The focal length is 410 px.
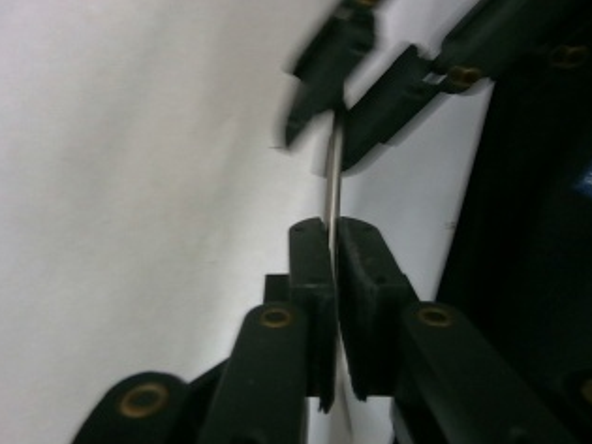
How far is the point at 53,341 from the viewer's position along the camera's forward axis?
159mm

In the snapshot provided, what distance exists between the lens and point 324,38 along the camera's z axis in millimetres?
103

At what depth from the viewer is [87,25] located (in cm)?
17.9

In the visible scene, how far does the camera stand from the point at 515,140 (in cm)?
23.2

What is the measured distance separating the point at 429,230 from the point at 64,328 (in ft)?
0.522

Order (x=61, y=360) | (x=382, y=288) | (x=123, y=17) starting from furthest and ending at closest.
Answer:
1. (x=123, y=17)
2. (x=61, y=360)
3. (x=382, y=288)

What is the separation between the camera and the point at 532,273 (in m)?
0.209

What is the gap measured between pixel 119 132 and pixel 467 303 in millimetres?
179

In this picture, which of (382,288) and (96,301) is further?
(96,301)

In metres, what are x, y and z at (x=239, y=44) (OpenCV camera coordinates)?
(-0.026, -0.082, 0.187)

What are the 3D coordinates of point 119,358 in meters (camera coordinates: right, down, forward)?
(-0.070, 0.054, 0.161)

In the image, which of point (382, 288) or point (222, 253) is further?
point (222, 253)

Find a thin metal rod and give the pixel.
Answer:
(333, 172)

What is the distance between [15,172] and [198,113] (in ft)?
0.258

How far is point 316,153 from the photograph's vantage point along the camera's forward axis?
7.22 inches

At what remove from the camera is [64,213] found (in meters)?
0.167

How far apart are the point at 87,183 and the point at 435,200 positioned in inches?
6.00

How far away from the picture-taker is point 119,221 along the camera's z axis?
0.555 feet
